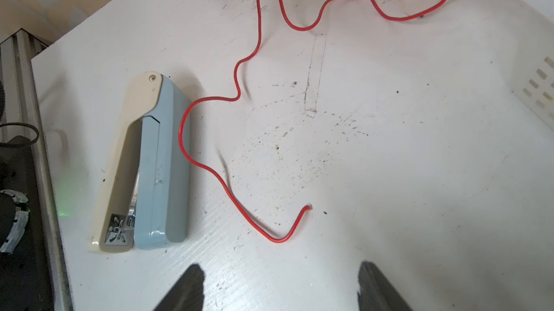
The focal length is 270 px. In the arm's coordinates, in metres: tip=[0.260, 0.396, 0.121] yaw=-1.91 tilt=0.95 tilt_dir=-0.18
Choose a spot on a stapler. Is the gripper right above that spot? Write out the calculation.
Stapler: at (154, 159)
Spot straight below the gripper: (312, 273)
Gap right in the image ≈ -0.125 m
Gap up in the image ≈ 0.081 m
Image right, in the arm's axes = (cos(yaw), sin(yaw)) = (cos(-1.91), sin(-1.91)) = (-0.333, -0.943)
Image up, in the arm's axes = (-sin(yaw), cos(yaw)) = (0.943, -0.333)
Move = gap right * image right + gap up * image up = -0.125 * (-0.333, -0.943) + 0.081 * (0.943, -0.333) = (0.118, 0.091) m
New position = tip + move = (0.260, 0.396) + (0.118, 0.091) = (0.378, 0.487) m
Distance to move = sqrt(0.118^2 + 0.091^2) = 0.149 m
Lined up (within 0.02 m)? 0.149 >= 0.02, so no
